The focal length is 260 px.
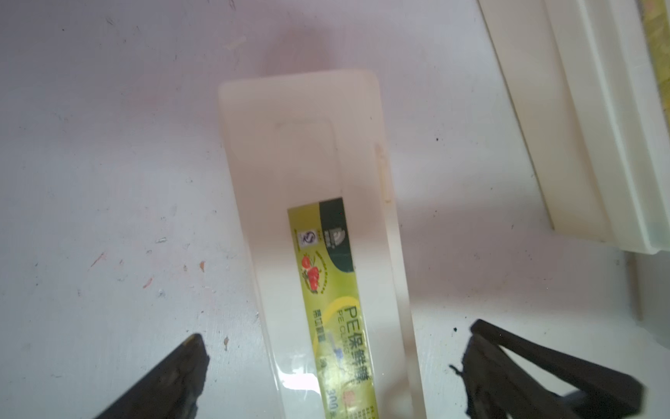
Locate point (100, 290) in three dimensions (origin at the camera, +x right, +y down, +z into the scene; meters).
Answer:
(-0.171, 0.055, 0.185)

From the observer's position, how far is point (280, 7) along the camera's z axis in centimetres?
20.1

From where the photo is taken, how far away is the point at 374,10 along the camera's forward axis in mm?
220

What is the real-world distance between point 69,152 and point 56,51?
0.06 metres

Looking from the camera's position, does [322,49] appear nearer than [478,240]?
Yes

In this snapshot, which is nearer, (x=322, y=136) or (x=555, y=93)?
(x=322, y=136)

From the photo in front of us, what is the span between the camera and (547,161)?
25.0 cm

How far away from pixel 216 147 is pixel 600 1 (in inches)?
10.93

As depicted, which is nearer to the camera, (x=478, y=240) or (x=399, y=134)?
(x=399, y=134)

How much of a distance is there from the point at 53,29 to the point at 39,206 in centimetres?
11.2

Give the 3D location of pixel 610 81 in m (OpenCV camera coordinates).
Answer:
(0.187, -0.081, 0.176)

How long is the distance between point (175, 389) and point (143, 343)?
0.16 metres

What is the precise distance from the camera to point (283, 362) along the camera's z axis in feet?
0.46

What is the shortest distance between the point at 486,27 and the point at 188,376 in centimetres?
33.1

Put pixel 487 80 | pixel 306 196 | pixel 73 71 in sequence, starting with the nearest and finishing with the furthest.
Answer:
pixel 306 196 < pixel 73 71 < pixel 487 80

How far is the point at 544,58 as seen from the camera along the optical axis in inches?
8.30

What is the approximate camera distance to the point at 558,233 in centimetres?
28.5

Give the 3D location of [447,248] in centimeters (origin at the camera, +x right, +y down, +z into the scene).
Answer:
(10.9, 3.5, 25.4)

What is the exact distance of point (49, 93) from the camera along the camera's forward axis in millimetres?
169

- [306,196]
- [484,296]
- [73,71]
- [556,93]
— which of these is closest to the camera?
[306,196]

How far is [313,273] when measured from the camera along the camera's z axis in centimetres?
14.0

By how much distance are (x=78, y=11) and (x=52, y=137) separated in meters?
0.08

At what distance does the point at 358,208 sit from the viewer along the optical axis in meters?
0.15
